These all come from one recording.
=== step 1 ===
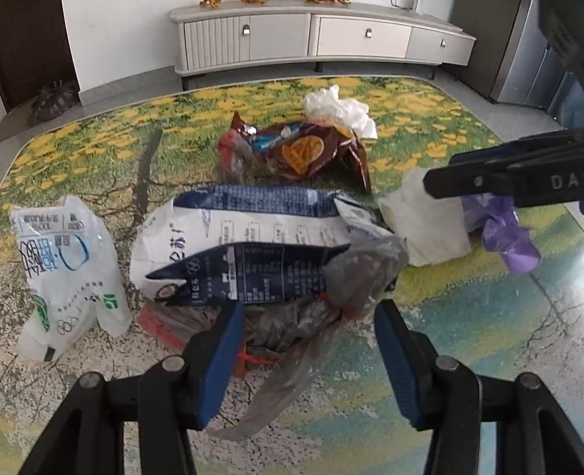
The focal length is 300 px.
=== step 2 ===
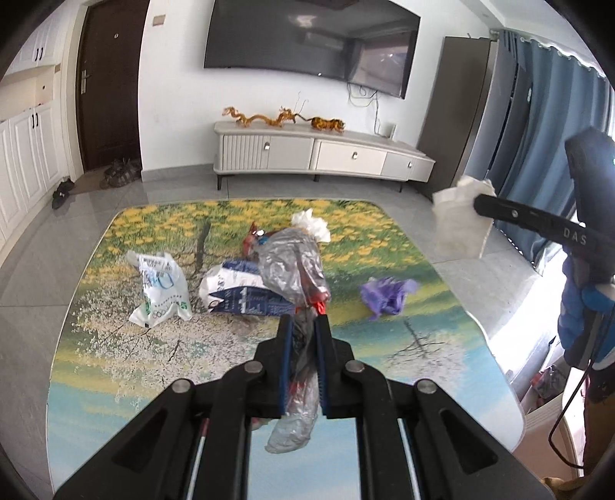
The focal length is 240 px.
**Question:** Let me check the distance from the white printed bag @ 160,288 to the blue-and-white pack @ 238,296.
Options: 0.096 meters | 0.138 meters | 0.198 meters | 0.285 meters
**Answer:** 0.096 meters

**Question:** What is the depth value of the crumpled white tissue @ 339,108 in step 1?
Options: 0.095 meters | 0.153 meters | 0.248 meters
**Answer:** 0.248 meters

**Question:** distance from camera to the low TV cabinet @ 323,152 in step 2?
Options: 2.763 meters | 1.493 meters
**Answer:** 1.493 meters

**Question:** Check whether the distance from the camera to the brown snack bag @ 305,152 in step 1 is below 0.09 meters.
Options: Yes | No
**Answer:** No

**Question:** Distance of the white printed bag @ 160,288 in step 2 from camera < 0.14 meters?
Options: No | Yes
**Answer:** No

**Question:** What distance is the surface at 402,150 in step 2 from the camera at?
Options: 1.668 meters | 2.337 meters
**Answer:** 1.668 meters

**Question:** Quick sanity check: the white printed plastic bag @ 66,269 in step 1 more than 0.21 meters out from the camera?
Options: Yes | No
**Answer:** No

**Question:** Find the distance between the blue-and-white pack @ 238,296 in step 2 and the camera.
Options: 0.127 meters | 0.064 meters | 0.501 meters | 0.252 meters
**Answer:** 0.252 meters

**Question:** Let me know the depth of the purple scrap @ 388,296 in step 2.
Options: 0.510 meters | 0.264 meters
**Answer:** 0.264 meters

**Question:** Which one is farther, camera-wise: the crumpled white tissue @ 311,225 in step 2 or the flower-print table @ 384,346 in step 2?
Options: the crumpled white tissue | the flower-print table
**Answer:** the crumpled white tissue

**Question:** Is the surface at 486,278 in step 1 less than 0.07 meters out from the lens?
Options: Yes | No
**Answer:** No

